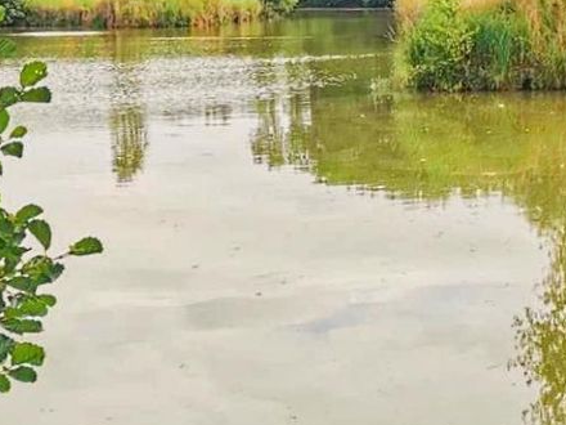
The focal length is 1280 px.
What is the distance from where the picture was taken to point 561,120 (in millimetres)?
10309

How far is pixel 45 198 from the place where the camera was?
7798 mm

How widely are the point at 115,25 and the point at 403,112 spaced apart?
22200mm

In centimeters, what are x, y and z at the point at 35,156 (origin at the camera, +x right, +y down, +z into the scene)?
(-183, -41, 973)

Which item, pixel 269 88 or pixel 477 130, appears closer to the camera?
pixel 477 130

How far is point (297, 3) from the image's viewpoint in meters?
41.7

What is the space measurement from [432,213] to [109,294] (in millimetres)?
2147

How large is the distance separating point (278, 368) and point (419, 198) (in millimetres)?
3115

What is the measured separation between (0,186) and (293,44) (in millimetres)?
15016

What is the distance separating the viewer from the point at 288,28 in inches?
1153

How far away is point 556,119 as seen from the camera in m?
10.4

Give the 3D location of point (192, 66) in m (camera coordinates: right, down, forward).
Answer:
(-1.25, -2.05, 18.28)

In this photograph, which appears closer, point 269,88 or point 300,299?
point 300,299

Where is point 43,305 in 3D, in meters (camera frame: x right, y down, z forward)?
(-0.34, 0.13, 1.86)

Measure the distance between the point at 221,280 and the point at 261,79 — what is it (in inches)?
398

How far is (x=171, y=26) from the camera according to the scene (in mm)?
32436

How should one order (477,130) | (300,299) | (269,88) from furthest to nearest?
(269,88) > (477,130) > (300,299)

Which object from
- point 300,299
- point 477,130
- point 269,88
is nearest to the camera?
point 300,299

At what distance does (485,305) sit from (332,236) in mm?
1549

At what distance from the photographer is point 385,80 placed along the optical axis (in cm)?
1413

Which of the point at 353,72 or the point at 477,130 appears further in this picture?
the point at 353,72

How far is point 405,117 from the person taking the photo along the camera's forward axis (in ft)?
36.5

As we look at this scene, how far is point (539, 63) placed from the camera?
1237 cm
